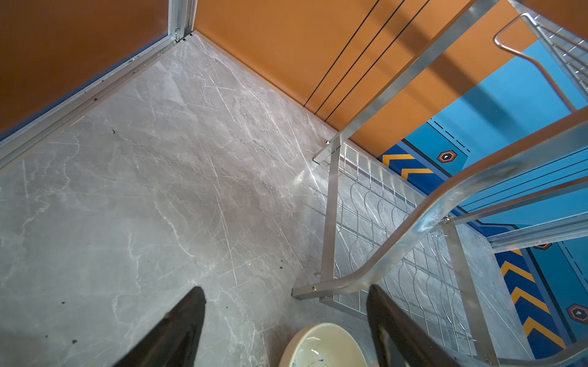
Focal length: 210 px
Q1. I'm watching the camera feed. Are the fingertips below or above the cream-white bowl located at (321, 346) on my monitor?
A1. Above

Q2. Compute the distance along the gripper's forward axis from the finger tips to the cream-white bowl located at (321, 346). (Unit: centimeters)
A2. Roughly 8.4 cm

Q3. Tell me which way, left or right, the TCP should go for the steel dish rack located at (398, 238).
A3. Right

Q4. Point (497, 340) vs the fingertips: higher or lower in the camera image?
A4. Lower

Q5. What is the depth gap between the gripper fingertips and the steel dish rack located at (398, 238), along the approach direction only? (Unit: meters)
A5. Roughly 0.080 m

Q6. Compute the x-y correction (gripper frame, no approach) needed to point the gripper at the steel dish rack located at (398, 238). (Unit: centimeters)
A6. Right 9.9 cm and down 3.9 cm

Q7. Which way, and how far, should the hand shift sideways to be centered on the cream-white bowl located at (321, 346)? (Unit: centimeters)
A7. Right 4.3 cm

